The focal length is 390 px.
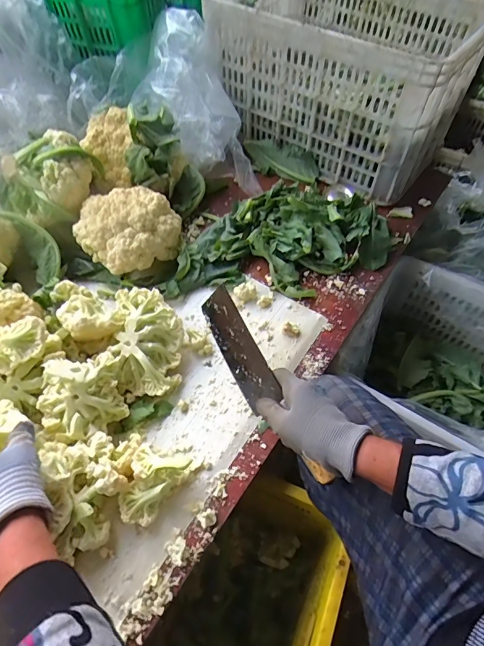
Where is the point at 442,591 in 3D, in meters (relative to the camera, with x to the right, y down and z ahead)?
(0.190, 0.254, 0.385)

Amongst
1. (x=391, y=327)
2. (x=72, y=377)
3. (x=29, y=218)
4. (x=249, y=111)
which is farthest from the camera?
(x=391, y=327)

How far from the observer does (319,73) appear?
62.9 centimetres

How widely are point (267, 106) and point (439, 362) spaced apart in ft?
2.058

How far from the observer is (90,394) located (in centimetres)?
52.2

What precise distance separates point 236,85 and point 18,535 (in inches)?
30.27

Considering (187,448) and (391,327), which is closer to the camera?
(187,448)

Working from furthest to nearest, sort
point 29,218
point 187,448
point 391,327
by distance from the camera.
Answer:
point 391,327 → point 29,218 → point 187,448

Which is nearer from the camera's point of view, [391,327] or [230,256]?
[230,256]

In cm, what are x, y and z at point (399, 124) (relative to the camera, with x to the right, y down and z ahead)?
(25.5, -32.4, 62.4)

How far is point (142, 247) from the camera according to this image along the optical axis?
622 mm

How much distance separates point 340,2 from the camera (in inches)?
27.47

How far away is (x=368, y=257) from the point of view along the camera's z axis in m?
0.697

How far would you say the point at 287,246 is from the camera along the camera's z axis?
68.2 cm

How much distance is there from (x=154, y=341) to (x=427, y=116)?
548mm

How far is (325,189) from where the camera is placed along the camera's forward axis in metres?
0.786

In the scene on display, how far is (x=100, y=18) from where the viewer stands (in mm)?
693

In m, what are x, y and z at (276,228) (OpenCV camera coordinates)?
(0.064, -0.175, 0.720)

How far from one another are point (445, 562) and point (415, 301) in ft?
1.846

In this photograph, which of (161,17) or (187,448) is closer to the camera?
(187,448)

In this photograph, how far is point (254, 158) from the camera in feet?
2.653

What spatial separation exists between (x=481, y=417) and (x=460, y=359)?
0.389 ft

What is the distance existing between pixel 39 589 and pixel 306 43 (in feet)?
2.431
